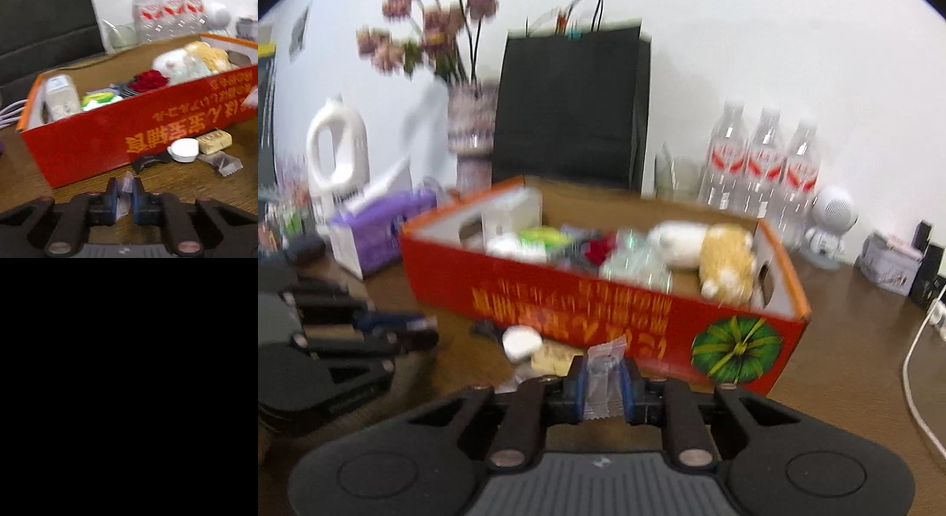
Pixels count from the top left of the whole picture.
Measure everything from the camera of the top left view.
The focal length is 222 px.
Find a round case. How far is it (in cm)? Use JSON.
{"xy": [184, 149], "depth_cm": 20.1}
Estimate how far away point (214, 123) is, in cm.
22.0
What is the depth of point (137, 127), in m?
0.196
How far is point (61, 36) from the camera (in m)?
0.414
